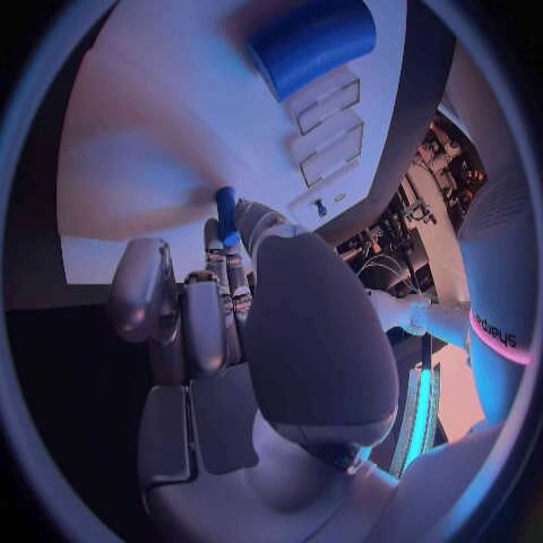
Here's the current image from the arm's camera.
From where the picture was taken, the point at <303, 103> is about 84 millimeters away.
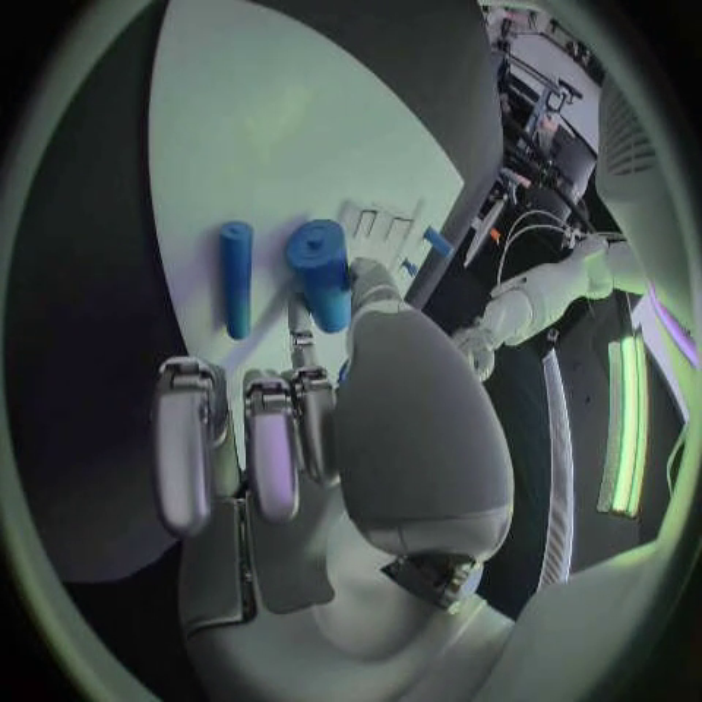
From where the picture was taken, the point at <440, 242> is about 230 millimeters away.
